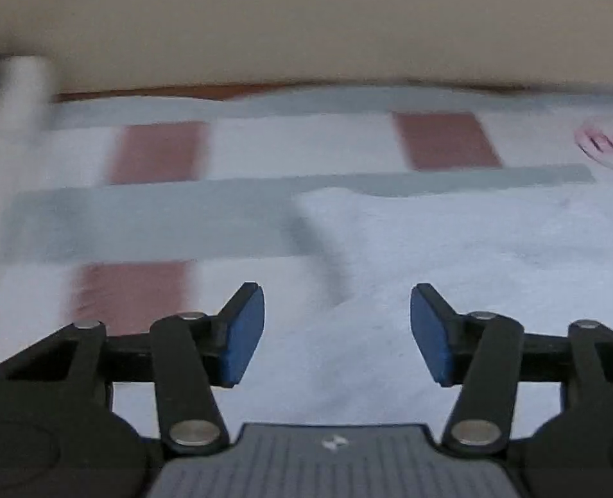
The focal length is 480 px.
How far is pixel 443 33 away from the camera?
0.340 metres

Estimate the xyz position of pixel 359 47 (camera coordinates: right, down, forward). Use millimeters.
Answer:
(41, -157, 347)

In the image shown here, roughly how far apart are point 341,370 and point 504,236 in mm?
119

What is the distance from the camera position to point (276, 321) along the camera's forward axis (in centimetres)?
22.1

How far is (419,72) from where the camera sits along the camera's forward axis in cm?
36.4

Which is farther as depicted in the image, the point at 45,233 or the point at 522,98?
the point at 522,98

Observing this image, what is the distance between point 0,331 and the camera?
21.1 cm

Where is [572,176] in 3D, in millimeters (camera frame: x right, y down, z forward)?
(177, -45, 278)

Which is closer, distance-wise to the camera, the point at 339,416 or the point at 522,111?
the point at 339,416

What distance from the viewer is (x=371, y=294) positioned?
22.7 centimetres

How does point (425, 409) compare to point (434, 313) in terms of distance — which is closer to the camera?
point (434, 313)

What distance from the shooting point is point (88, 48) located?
0.329 m

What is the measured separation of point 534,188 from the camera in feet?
0.892

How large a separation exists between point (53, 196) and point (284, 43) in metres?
0.204

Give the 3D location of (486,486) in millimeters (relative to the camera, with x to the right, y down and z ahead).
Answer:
(22, 31, 52)

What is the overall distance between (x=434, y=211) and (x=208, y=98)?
19.6cm

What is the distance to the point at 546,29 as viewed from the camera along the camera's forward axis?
1.098 feet

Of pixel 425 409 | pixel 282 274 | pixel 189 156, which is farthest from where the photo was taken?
pixel 189 156

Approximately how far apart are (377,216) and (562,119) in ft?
0.629

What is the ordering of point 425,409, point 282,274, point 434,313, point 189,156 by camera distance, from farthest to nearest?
point 189,156 > point 282,274 > point 425,409 > point 434,313

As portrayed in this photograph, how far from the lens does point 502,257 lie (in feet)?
0.777

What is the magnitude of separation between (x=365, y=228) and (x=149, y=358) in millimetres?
176
